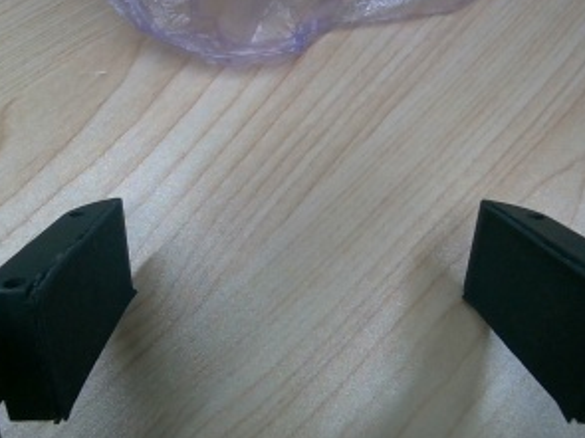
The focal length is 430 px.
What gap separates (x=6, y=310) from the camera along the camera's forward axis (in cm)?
5.9

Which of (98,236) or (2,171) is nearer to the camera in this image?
(98,236)

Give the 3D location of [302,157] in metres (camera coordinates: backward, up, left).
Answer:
(-0.118, 0.017, -0.002)

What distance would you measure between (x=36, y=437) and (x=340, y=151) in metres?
0.097

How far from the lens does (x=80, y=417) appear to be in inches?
3.44

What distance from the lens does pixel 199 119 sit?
122 mm

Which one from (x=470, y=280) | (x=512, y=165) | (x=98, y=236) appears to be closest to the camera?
(x=98, y=236)

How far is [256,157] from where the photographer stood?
11.8 cm

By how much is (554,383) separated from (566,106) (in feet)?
0.311

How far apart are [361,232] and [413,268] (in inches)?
0.59

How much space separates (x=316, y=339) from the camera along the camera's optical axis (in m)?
0.097

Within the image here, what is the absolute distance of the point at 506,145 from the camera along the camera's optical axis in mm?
124

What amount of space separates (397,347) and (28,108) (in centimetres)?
12.0

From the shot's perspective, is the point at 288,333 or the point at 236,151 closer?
the point at 288,333

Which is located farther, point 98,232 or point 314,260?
point 314,260

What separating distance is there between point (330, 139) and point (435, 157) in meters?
0.029

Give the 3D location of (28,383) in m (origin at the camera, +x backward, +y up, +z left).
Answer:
(-0.063, -0.025, 0.041)

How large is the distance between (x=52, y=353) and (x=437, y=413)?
2.99 inches

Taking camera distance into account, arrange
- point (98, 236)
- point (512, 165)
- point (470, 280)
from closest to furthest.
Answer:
point (98, 236) → point (470, 280) → point (512, 165)

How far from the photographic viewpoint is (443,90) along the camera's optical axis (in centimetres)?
13.2

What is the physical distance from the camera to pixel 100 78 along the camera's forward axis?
0.416ft

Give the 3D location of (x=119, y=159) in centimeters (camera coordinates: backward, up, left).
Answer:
(-11.5, 1.6, 4.7)

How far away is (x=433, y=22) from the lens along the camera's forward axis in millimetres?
144
